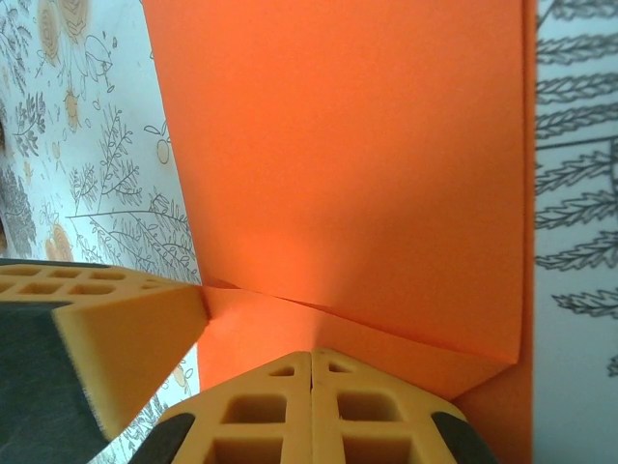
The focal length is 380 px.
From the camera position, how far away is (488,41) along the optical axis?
0.053m

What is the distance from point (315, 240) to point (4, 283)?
0.269 feet

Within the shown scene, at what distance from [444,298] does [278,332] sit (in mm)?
51

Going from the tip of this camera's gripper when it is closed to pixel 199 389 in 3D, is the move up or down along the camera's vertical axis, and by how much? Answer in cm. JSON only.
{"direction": "down", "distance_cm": 2.8}

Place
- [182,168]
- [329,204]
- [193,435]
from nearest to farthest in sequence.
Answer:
[193,435] < [329,204] < [182,168]

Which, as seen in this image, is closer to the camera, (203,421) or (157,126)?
(203,421)

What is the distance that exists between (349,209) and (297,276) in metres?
0.024

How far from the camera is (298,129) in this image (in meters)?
0.081

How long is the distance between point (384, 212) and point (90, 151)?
0.526 ft

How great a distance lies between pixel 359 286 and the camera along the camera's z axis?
79 mm

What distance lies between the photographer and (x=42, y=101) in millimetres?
214

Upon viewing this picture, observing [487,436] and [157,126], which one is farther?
[157,126]

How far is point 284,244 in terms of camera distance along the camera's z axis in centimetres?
9.3

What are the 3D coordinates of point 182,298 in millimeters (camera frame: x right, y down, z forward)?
(-37, 20, 111)

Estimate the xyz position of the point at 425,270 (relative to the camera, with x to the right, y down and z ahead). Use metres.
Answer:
(0.020, 0.007, 0.068)

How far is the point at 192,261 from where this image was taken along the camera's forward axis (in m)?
0.130

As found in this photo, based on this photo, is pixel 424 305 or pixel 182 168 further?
pixel 182 168

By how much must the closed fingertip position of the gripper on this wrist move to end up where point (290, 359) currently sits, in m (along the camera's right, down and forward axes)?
(-0.005, -0.006, -0.008)

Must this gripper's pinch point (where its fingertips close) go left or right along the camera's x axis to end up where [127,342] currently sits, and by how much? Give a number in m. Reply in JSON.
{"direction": "left", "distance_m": 0.045}

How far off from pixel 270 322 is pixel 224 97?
0.060 m

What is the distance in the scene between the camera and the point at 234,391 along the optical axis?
7.2cm

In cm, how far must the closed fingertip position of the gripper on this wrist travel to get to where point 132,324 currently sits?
4.6

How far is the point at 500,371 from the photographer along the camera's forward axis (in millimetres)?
62

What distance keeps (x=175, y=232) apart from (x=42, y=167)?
174mm

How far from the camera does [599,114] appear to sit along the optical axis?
0.152 ft

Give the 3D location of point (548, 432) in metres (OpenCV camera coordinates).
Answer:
(0.038, 0.032, 0.059)

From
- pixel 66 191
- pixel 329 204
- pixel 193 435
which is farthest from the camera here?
pixel 66 191
